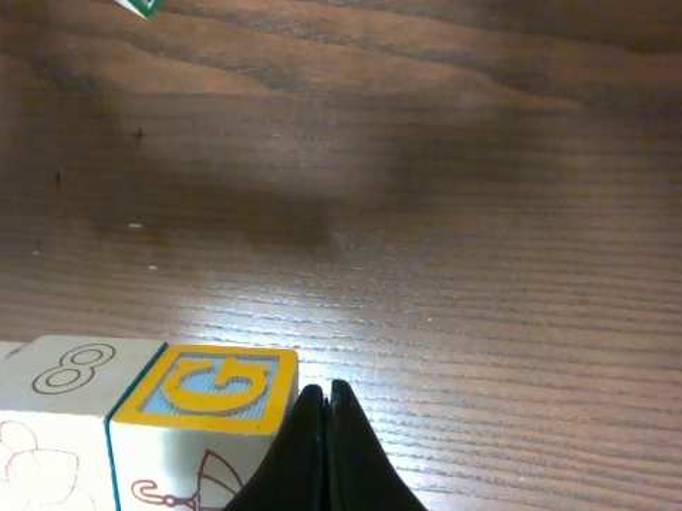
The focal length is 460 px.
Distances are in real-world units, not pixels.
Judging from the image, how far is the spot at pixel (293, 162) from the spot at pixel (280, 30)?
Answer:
Approx. 5.0 cm.
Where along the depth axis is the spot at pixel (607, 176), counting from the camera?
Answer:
Approx. 16.5 cm.
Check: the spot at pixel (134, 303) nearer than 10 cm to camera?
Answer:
No.
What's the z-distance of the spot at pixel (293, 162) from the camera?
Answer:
Approx. 17.1 cm.
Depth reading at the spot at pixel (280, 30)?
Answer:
Approx. 17.0 cm.
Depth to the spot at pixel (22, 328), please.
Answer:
Approx. 17.9 cm.
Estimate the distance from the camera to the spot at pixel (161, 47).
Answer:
Approx. 17.3 cm.
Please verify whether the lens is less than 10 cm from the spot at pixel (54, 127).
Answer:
No.
